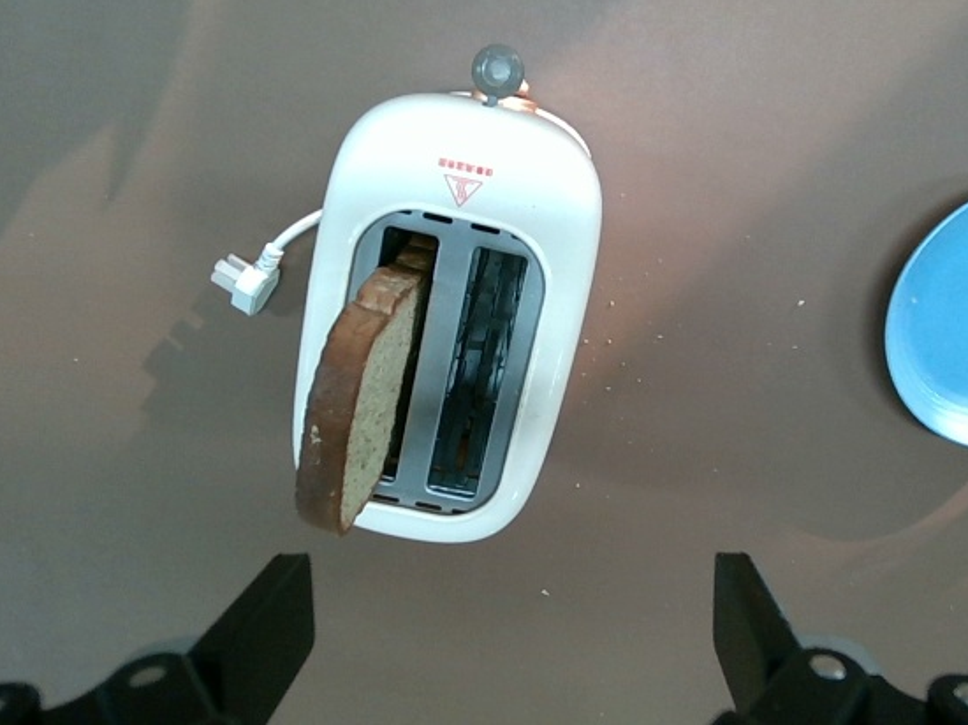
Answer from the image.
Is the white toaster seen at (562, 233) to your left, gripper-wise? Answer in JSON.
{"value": false}
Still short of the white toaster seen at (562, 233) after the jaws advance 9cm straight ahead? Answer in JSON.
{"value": true}
